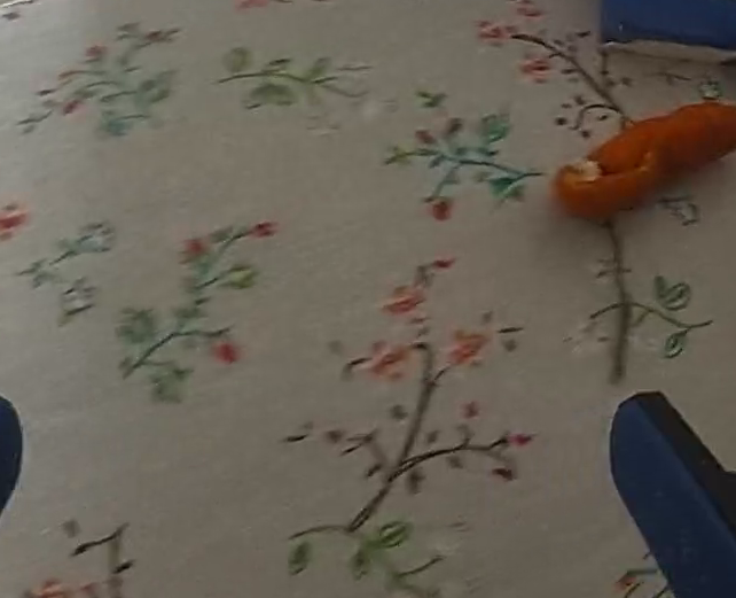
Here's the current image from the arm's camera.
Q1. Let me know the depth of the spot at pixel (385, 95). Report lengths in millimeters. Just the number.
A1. 202

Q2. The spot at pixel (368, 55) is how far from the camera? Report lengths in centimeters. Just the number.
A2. 21

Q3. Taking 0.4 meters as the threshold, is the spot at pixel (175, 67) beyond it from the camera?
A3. no

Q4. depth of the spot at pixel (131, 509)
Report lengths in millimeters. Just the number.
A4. 158

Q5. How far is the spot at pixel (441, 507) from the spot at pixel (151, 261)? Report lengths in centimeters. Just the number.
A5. 10

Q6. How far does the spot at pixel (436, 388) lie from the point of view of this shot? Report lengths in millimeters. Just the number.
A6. 172

